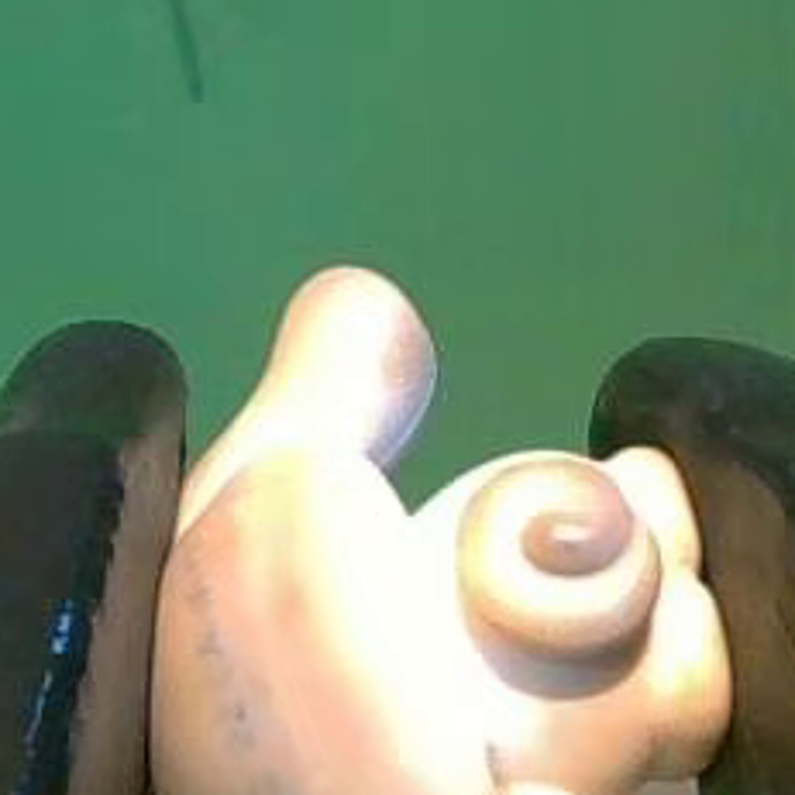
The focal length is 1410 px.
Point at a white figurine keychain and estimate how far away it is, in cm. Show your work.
Position in the image: (394, 690)
Opposite edges: (156, 681), (727, 681)
Apparent size = 727 - 156 = 571 px
Real size: about 3.2 cm
Distance from the camera = focal length * real size / apparent size = 1410 * 3.2 / 571 = 7.9 cm
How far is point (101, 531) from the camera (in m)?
0.07
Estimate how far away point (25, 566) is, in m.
0.07
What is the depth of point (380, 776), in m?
0.07
